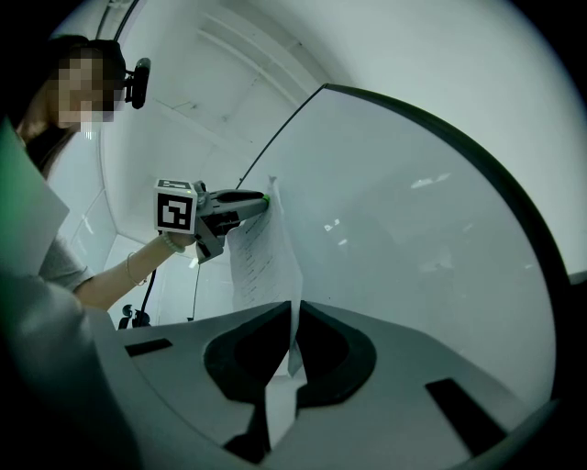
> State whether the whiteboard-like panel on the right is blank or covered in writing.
Blank
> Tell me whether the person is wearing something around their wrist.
Yes, there is a beaded bracelet on the person's wrist.
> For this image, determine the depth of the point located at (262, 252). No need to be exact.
Around 0.2 m
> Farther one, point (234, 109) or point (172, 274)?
Point (172, 274)
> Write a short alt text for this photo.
Person using a hand-held gripper to hold paper by a white board
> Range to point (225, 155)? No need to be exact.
Around 2.2 m
